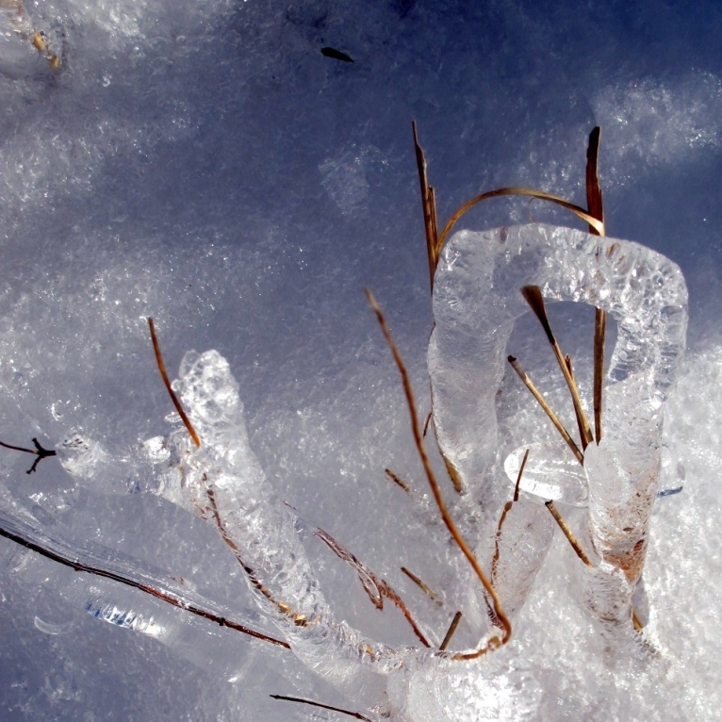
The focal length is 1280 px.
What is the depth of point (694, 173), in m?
0.359
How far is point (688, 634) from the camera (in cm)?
35.1
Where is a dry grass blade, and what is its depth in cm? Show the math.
Position in the image: (437, 499)
Edges: (369, 293), (495, 646)
Size in the image = √((495 − 369)² + (646 − 293)²) = 375 px
Physical size ≈ 8.2 cm
Distance from the camera = focal length × physical size ÷ size in the image = 1280 × 8.2 ÷ 375 = 28.0 cm
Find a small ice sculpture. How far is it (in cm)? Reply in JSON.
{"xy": [291, 577], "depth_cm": 30.2}
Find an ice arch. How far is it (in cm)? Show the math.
Position in the image: (500, 303)
Edges: (428, 360), (684, 298)
Size in the image = √((684 − 428)² + (360 − 298)²) = 263 px
Physical size ≈ 6.1 cm
Distance from the camera = focal length × physical size ÷ size in the image = 1280 × 6.1 ÷ 263 = 29.7 cm
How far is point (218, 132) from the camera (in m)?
0.354
